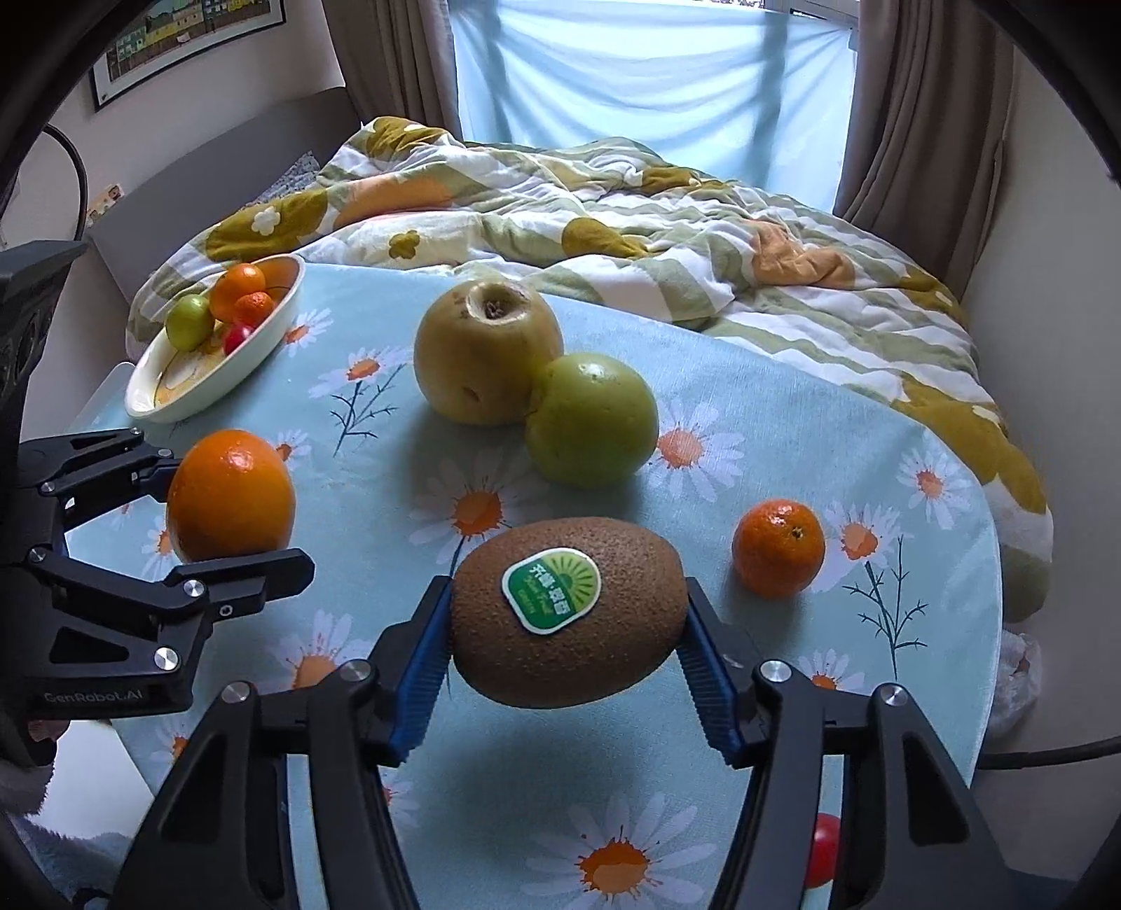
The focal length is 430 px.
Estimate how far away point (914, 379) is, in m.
0.41
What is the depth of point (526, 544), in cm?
10.4
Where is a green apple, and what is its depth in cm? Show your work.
Pixel: (593, 412)
Endpoints: (579, 487), (607, 356)
Size in pixels = sqrt((607 - 579)^2 + (487 - 356)^2) = 134 px
Real size ≈ 5.2 cm
Distance from the camera = focal length * real size / size in pixels = 430 * 5.2 / 134 = 16.7 cm
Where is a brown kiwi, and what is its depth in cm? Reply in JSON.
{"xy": [593, 659], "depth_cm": 8.7}
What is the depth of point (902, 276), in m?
0.60
